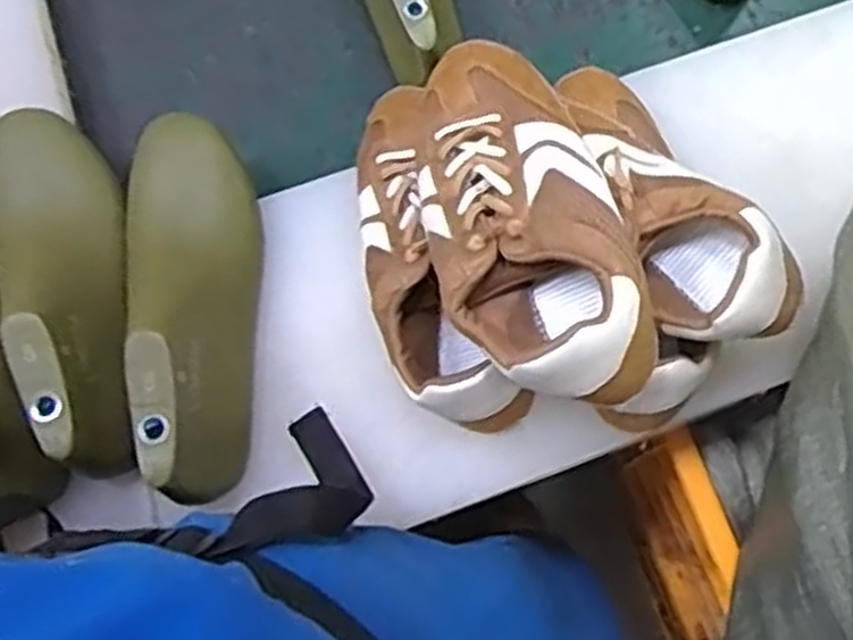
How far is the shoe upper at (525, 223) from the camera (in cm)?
52.9
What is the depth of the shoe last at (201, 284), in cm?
55.6
